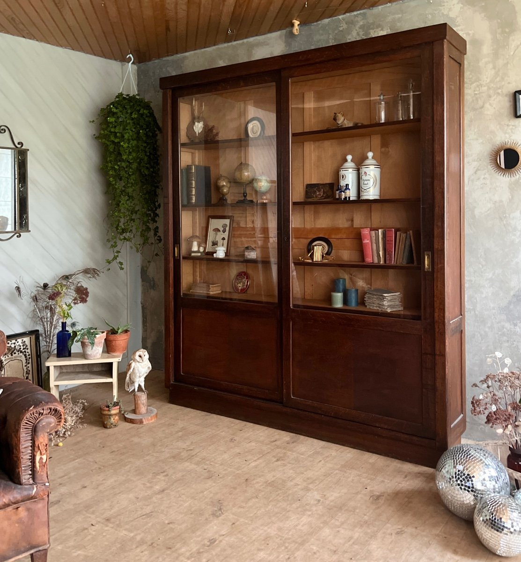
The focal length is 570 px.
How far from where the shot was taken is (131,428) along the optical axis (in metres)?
3.97

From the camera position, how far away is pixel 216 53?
15.5 feet

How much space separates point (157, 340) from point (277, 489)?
2636 mm

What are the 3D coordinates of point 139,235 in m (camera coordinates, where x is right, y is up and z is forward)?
(-1.13, 0.42, 5.26)

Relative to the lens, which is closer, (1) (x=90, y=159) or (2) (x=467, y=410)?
(2) (x=467, y=410)

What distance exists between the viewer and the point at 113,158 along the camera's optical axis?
4770mm

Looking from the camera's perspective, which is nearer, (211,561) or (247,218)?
(211,561)

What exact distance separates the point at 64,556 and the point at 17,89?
135 inches

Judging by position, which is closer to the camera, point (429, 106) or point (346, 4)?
point (429, 106)

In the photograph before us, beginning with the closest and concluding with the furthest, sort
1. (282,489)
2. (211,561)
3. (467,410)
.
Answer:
(211,561)
(282,489)
(467,410)

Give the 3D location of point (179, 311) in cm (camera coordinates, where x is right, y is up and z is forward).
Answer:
(-64, -24, 445)

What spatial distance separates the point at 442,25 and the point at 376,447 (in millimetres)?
2503

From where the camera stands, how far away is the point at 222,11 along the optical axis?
4000 millimetres

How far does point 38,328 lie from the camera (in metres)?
4.62

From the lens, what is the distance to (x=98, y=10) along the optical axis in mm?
3955

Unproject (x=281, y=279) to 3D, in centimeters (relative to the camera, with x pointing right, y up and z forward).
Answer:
(14, 1, 391)

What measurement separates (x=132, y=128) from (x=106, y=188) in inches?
26.8

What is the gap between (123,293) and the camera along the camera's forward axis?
5344 millimetres

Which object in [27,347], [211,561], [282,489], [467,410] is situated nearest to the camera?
[211,561]

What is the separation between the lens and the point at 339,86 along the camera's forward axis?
3.67 meters

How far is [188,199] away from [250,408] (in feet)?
5.41

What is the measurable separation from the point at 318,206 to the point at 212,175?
894mm

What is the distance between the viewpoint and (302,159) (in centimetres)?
390
